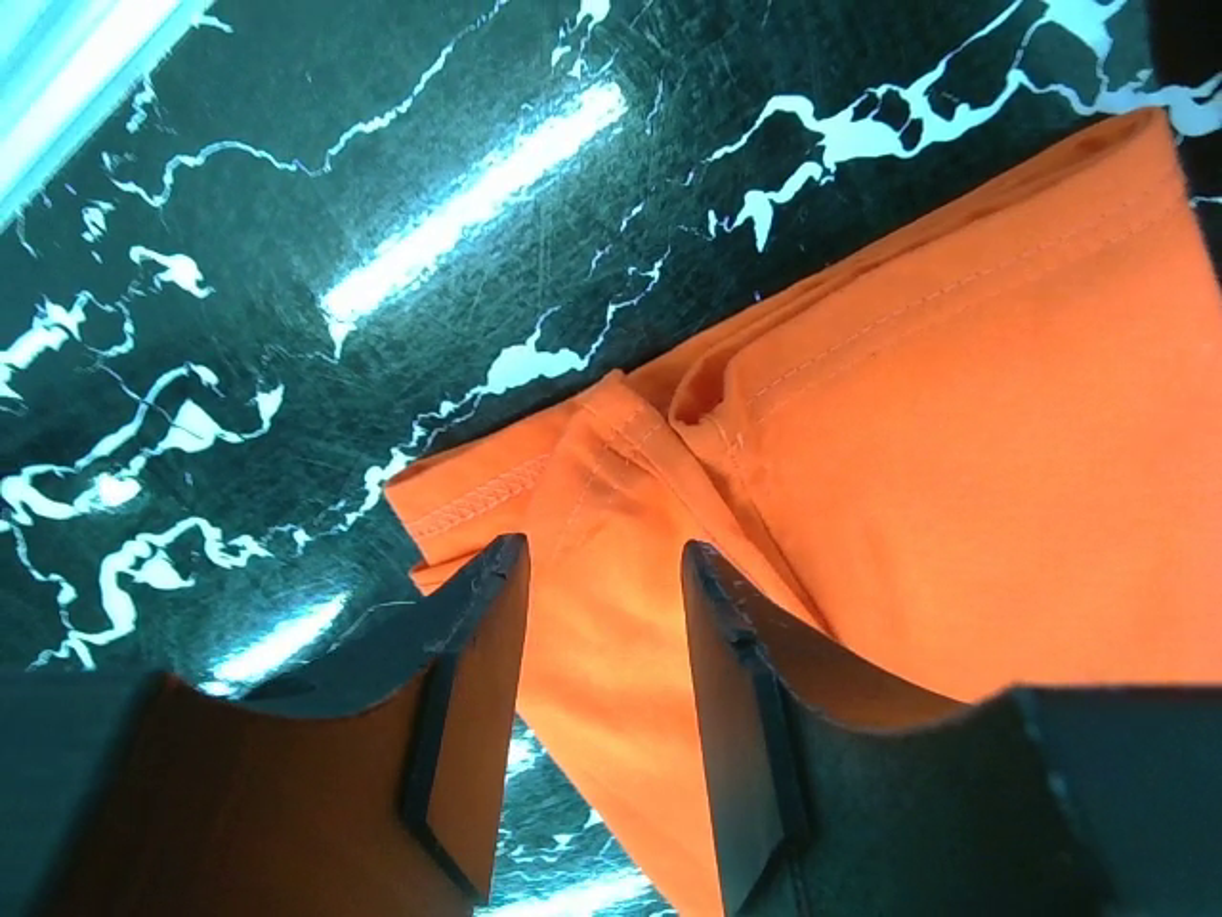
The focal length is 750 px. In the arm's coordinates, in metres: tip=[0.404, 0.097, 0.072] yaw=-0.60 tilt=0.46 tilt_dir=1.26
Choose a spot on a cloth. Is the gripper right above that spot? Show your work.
Cloth: at (948, 444)
Going straight down, the gripper lands at: (631, 469)
Offset right in the image ≈ 0.078 m
Offset up in the image ≈ 0.010 m
Image right, in the arm's axes = (cos(yaw), sin(yaw)) = (cos(-0.60), sin(-0.60)) = (0.825, -0.565)
Image up, in the arm's axes = (-sin(yaw), cos(yaw)) = (0.565, 0.825)
Move = offset right · image right + offset up · image up = 0.078 · (0.825, -0.565) + 0.010 · (0.565, 0.825) = (0.070, -0.036) m
New position = tip + move = (0.404, 0.097) + (0.070, -0.036) = (0.474, 0.061) m
Distance to move = √(0.070² + (-0.036)²) = 0.079 m
Lined up (within 0.02 m)? 0.079 ≥ 0.02, so no
